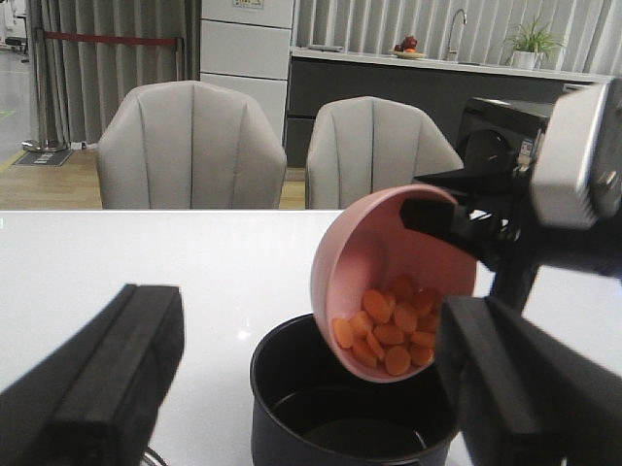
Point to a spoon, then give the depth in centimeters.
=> not in frame
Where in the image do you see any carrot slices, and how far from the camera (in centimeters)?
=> (389, 331), 33.8cm
